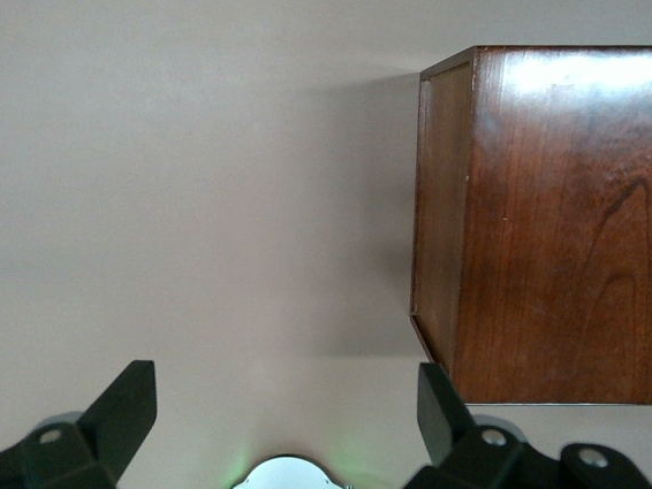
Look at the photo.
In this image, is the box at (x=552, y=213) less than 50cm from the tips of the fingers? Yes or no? yes
